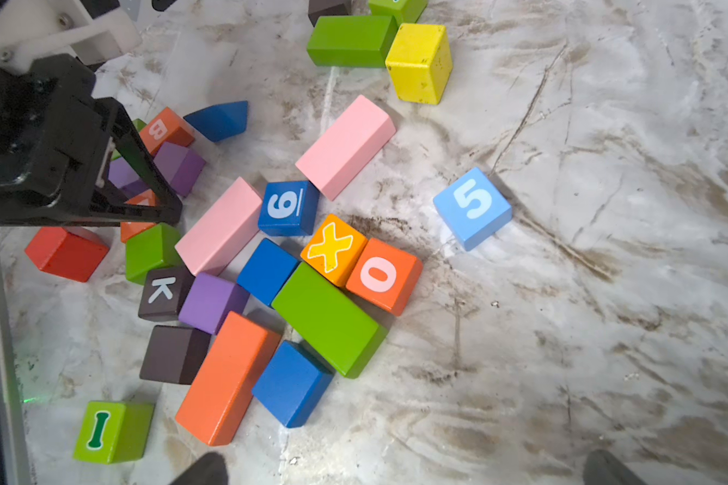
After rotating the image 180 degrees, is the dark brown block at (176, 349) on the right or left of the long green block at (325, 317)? right
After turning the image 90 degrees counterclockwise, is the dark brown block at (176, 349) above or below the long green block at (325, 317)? below
